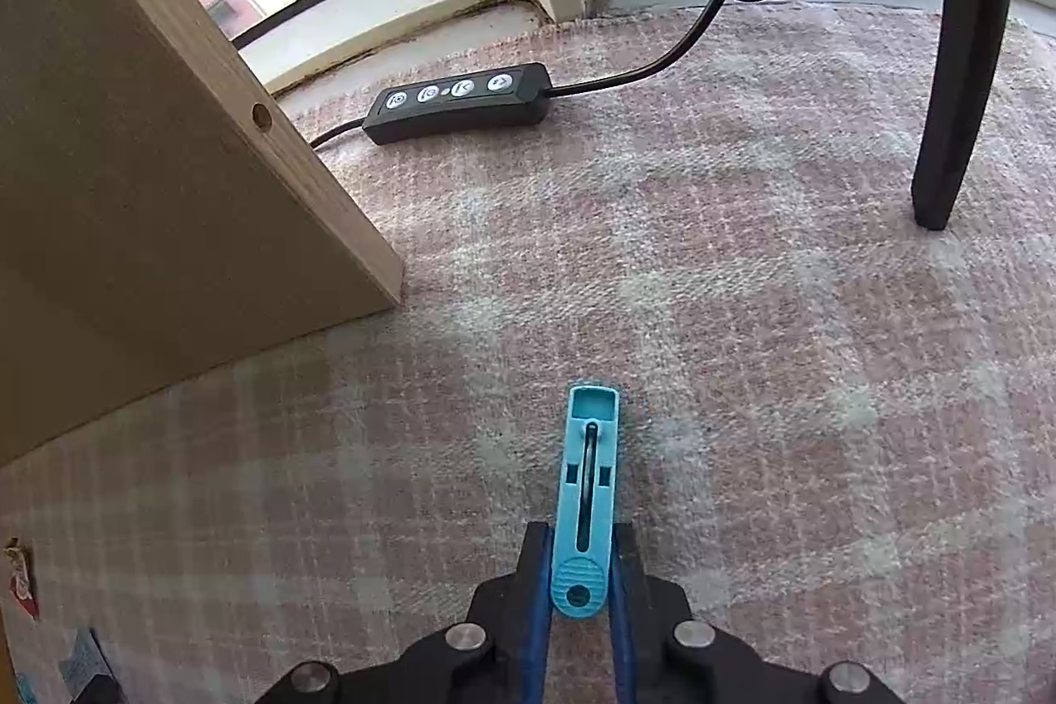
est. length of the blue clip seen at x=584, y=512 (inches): 2.2
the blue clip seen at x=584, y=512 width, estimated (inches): 0.5
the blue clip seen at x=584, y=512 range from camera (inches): 4.7
